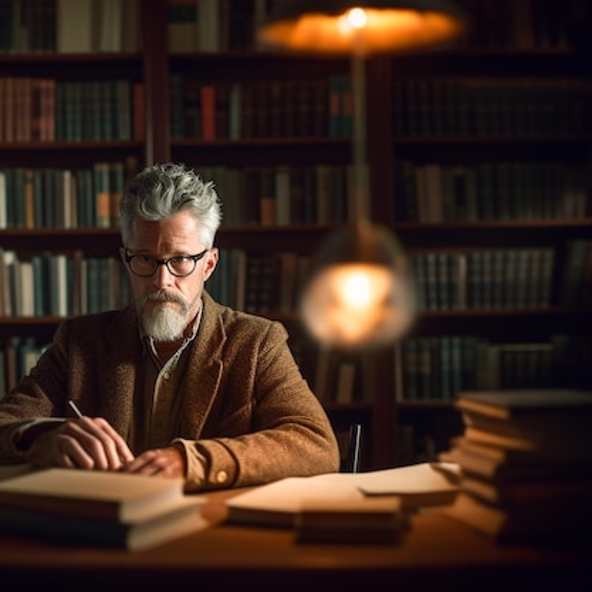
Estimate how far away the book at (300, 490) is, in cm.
140.3
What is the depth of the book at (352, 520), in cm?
118.8
